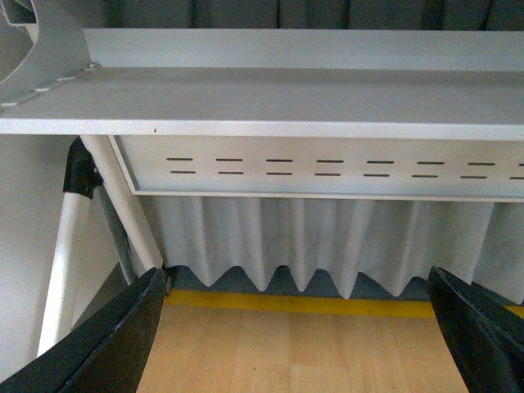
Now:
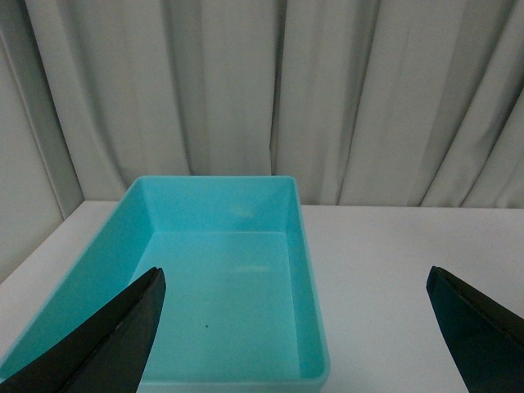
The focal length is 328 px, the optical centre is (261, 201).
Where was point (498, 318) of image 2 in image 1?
on the gripper
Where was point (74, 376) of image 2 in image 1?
on the gripper
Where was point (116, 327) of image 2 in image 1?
on the gripper
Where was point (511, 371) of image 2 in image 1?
on the gripper
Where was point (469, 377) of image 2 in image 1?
on the gripper
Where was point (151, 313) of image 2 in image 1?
on the gripper
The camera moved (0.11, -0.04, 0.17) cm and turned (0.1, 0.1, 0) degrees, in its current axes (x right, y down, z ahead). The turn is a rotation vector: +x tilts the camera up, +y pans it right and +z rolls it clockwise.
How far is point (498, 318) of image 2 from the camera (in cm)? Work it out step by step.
Same point in image 1: it moves with the camera, so can't triangulate
Depth ≈ 7.6 cm
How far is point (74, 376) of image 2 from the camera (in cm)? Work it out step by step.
Same point in image 1: it moves with the camera, so can't triangulate
Depth ≈ 6.0 cm
